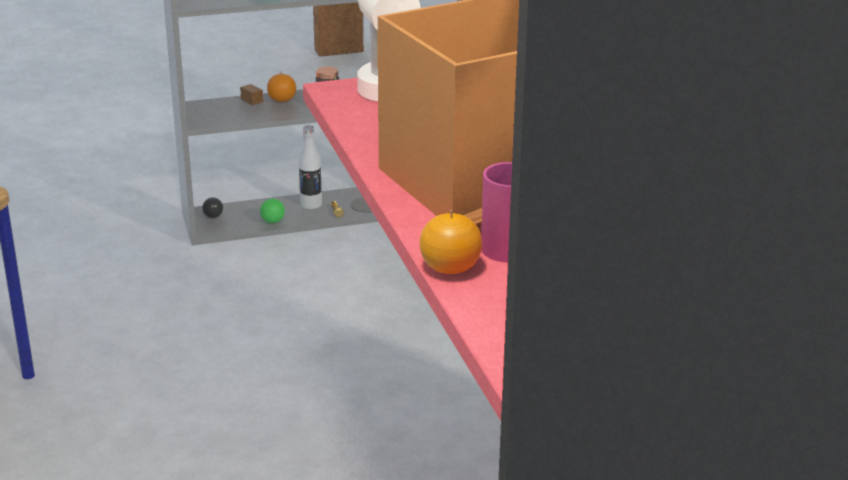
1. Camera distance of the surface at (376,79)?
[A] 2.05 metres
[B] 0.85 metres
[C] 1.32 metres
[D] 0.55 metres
A
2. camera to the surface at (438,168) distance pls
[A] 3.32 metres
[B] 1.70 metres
B
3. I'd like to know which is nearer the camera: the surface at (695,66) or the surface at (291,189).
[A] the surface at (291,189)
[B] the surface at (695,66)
B
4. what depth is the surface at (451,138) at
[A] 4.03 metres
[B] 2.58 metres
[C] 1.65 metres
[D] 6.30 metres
C
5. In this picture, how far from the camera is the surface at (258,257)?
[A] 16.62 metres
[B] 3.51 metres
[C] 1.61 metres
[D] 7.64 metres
B
